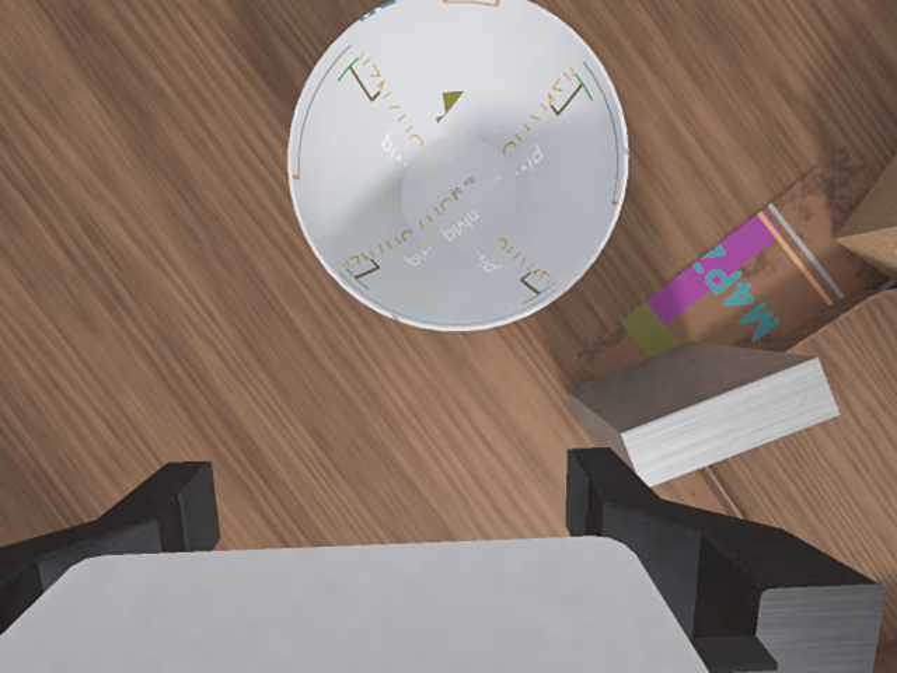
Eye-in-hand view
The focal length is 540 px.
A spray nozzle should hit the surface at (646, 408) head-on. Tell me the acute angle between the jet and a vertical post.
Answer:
approximately 90 degrees
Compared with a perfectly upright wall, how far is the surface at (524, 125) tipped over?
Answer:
approximately 40 degrees
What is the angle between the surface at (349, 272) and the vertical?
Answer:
approximately 19 degrees
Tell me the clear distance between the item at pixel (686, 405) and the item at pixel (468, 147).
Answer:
approximately 58 millimeters
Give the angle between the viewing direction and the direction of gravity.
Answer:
approximately 3 degrees
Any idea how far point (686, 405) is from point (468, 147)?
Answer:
approximately 206 millimeters
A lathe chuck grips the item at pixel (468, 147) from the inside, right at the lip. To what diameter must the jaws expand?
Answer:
approximately 164 millimeters
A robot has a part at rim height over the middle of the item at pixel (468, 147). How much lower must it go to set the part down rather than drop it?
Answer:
approximately 75 millimeters
